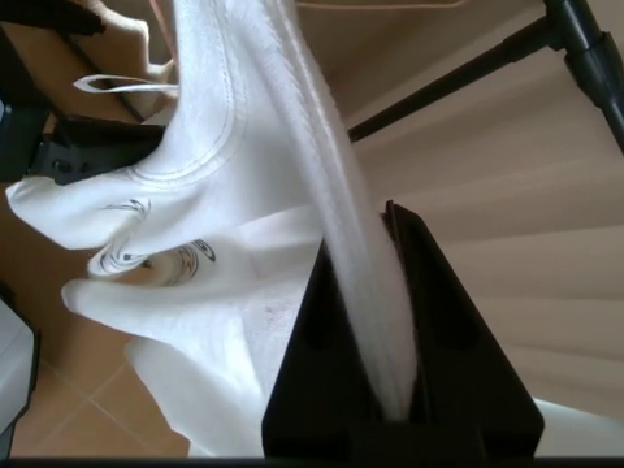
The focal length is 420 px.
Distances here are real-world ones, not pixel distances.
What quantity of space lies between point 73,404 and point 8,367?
1.101 feet

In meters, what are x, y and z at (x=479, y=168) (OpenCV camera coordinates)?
(0.354, -0.138, 0.853)

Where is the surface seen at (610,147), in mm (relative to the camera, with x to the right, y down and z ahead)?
(478, -139, 625)

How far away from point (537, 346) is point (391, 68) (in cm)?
88.9

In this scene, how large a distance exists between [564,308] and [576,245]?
9.46 inches

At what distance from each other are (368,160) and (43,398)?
41.47 inches

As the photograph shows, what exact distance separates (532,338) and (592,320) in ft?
0.77

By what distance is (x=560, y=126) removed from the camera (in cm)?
66.3

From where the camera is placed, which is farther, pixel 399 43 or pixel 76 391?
pixel 76 391

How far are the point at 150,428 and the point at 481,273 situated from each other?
1.06m

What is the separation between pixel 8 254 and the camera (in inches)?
44.63

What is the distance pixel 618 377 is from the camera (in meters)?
1.00

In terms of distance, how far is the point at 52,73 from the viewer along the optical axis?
48.39 inches

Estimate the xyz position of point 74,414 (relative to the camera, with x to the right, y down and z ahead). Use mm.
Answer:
(-639, 488, 1162)

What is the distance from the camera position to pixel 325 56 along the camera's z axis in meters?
0.92

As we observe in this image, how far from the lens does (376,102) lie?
2.977ft

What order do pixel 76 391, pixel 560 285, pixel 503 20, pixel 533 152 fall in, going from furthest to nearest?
pixel 76 391
pixel 560 285
pixel 533 152
pixel 503 20

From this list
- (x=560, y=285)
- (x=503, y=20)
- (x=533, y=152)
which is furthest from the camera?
(x=560, y=285)

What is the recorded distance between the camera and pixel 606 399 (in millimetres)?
1068

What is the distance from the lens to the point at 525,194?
0.81 m

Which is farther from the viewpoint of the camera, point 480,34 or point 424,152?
point 424,152

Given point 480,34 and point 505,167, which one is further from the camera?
point 505,167

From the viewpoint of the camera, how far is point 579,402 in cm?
116.7
